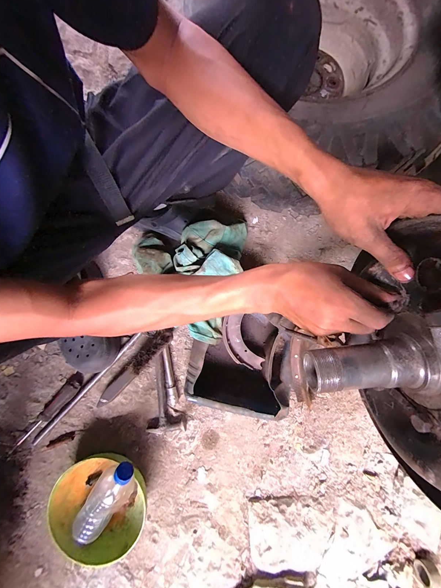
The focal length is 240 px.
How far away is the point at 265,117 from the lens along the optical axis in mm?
232

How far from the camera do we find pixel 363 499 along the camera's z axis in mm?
543

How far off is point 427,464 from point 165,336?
0.475 meters

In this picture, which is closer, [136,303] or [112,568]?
[136,303]

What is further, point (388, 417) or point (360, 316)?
point (388, 417)

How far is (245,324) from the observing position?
0.612 metres

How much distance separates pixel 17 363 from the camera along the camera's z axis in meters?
0.577

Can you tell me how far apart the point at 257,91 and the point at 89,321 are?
0.303 metres

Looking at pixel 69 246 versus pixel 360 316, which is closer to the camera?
pixel 360 316

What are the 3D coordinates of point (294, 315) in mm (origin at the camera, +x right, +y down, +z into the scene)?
(79, 22, 253)

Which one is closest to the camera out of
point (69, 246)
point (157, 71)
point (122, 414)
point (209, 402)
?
point (157, 71)

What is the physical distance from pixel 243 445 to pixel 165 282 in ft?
1.613

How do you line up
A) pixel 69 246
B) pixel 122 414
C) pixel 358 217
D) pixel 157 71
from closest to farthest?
1. pixel 358 217
2. pixel 157 71
3. pixel 69 246
4. pixel 122 414

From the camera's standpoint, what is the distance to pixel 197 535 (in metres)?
0.546

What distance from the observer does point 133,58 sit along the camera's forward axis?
258 mm

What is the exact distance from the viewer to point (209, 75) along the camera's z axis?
9.55 inches

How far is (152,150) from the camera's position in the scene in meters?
0.360

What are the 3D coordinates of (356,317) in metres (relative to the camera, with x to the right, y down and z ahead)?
(0.126, 0.021, 0.217)

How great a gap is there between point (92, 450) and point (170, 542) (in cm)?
26.4

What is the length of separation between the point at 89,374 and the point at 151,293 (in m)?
0.451

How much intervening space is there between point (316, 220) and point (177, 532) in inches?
32.62

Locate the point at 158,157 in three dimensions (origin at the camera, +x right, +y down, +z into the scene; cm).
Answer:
(-9.4, -21.2, 36.3)

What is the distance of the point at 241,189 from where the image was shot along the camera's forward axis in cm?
55.3
